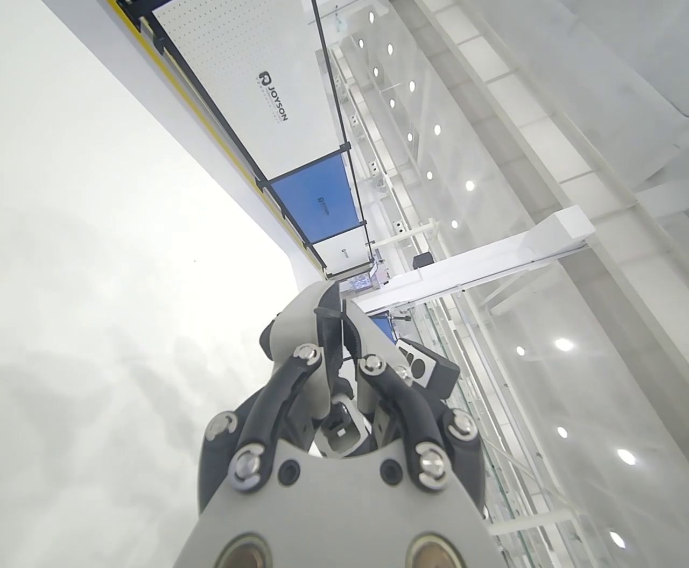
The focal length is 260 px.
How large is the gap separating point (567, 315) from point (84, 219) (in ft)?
16.340

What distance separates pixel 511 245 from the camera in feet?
11.239

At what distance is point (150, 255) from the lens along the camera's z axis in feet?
0.900

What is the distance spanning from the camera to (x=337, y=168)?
8.087ft

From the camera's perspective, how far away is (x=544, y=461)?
4.301 metres

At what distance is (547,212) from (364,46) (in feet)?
20.845

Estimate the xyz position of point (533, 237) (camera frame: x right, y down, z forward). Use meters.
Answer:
(2.625, -0.855, 3.277)

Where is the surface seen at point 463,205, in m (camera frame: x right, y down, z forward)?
(2.492, -1.913, 4.889)

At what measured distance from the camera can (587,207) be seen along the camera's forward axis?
3.011m

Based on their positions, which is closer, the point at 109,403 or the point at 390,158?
the point at 109,403

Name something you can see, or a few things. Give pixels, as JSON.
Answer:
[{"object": "black strap", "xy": [328, 311]}]

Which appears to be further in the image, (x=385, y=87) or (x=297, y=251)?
(x=385, y=87)

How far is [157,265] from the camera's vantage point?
0.278 metres

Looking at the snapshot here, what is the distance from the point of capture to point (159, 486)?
201 mm

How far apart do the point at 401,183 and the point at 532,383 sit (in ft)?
17.124

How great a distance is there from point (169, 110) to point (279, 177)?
1.112m

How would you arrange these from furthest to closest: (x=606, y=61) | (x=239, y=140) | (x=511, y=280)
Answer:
(x=511, y=280), (x=606, y=61), (x=239, y=140)

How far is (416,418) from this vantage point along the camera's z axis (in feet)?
0.234
